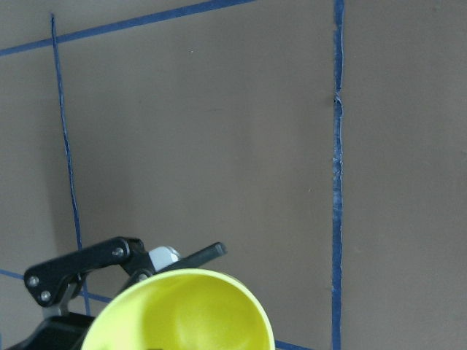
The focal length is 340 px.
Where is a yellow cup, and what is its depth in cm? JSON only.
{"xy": [188, 309], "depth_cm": 19.3}
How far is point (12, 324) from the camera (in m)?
0.666
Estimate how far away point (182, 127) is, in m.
0.415
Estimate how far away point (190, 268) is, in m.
0.171
